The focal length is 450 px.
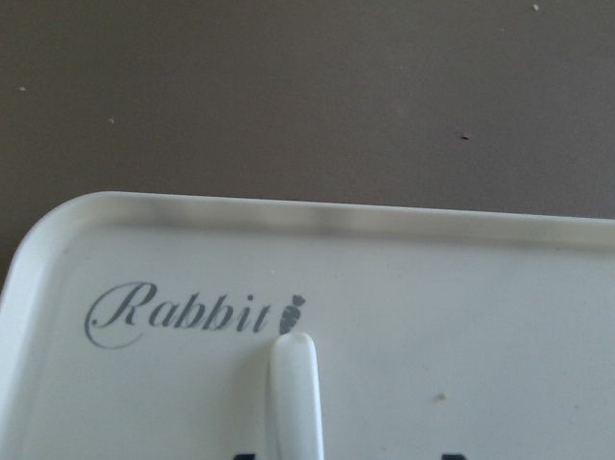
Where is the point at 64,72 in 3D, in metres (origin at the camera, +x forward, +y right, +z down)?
(0.231, -0.126, -0.082)

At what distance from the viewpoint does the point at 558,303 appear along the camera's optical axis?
0.602 ft

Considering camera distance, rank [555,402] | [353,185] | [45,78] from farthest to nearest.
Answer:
[45,78], [353,185], [555,402]

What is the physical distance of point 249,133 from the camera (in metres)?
0.217

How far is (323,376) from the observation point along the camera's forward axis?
0.571 feet

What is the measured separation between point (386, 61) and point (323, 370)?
0.519ft

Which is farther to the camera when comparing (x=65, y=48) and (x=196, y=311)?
(x=65, y=48)

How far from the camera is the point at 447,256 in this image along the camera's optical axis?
191 millimetres

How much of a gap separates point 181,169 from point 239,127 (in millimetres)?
35

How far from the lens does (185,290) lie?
0.610ft

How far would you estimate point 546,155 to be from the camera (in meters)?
0.211

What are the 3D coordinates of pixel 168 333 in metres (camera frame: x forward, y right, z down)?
(0.180, -0.056, 0.042)

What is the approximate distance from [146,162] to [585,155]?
20.8 cm

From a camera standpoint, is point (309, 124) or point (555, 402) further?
point (309, 124)

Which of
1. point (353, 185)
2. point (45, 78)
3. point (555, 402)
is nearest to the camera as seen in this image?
point (555, 402)

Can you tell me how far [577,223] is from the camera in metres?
0.186

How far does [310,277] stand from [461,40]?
0.504 feet

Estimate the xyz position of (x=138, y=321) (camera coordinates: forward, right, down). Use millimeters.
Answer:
(182, -69, 37)

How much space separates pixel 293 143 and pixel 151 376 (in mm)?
120

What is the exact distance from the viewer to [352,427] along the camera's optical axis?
0.549 feet

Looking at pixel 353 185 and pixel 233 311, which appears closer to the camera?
pixel 233 311

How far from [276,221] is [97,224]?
7.7 cm

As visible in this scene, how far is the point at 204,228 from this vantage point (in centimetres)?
19.3
